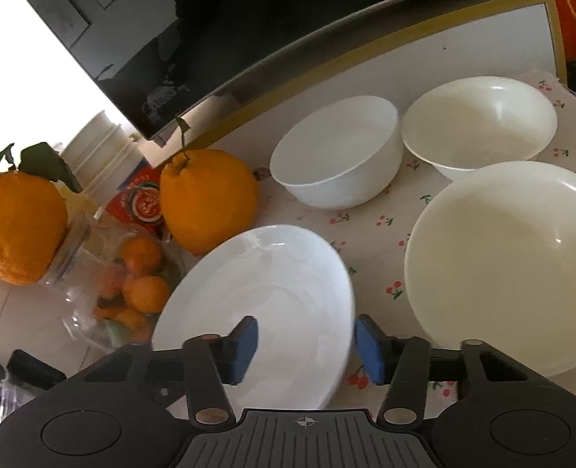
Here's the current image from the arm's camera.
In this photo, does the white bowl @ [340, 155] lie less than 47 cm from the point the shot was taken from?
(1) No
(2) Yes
2
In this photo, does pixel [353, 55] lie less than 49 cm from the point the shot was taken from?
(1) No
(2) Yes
2
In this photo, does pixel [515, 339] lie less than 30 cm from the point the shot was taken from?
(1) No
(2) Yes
2
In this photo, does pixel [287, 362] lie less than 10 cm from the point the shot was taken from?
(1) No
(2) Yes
1
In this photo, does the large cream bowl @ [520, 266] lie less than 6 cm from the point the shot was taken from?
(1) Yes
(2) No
2
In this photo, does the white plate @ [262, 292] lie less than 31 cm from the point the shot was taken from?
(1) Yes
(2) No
1
